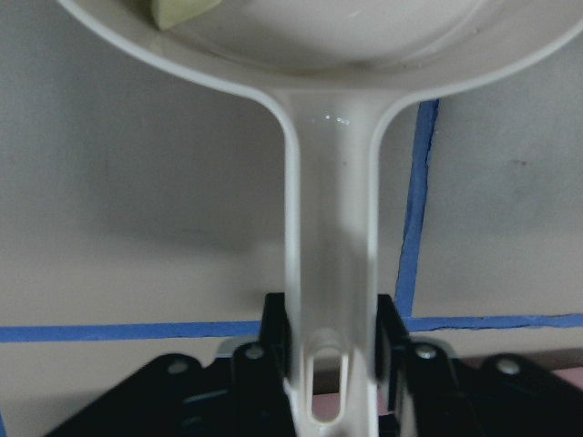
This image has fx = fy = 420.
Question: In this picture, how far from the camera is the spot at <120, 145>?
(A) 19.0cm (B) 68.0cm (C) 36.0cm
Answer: A

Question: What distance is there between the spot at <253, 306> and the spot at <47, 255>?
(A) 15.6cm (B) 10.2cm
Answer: B

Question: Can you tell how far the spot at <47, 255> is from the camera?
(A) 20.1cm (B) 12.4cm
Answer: A

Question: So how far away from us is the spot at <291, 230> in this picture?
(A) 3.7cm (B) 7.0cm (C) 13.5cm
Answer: C

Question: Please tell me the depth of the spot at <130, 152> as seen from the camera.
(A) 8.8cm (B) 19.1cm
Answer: B

